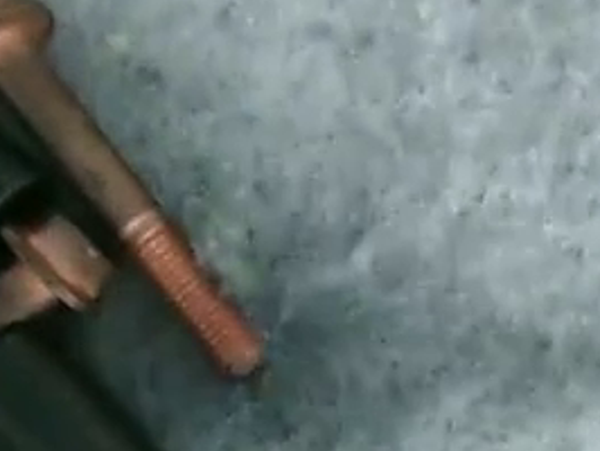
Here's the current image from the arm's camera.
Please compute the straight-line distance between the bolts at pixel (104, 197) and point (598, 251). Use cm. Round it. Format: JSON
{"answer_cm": 8}
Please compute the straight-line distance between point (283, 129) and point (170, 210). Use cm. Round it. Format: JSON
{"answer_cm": 2}
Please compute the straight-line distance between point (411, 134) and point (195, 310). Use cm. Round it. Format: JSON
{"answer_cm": 4}
